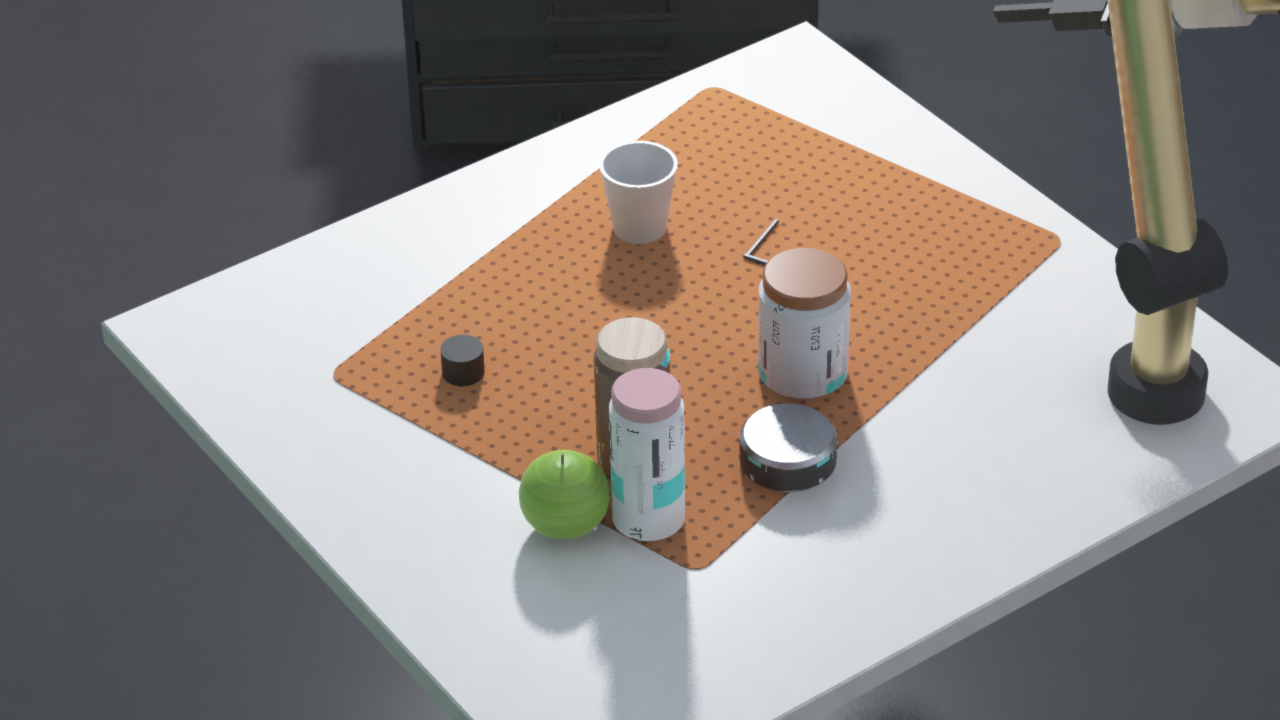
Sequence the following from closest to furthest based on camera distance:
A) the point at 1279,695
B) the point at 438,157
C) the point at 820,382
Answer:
the point at 820,382 → the point at 1279,695 → the point at 438,157

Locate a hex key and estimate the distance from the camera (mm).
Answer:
[758,243], 2969 mm

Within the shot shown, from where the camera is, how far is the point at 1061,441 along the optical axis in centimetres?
275.5

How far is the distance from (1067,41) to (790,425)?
171.3 centimetres

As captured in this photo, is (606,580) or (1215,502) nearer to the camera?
(606,580)

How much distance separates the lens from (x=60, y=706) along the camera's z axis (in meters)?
3.364

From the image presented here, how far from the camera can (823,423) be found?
8.933 ft

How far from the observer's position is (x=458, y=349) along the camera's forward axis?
281.7cm

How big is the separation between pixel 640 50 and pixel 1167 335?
1436mm

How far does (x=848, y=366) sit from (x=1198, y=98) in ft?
4.944

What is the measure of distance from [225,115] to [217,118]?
0.040 ft

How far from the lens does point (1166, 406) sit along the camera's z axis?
2.751 m

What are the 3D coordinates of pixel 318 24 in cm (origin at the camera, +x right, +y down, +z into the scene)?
(-44.8, -46.8, 435.9)

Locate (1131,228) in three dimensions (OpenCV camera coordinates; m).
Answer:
(0.625, -0.167, 3.974)

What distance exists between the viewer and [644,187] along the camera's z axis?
115.05 inches

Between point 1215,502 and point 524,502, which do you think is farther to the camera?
point 1215,502

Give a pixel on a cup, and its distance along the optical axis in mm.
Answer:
(639, 189), 2924 mm

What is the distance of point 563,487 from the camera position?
262.0 cm

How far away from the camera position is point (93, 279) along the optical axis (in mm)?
3929
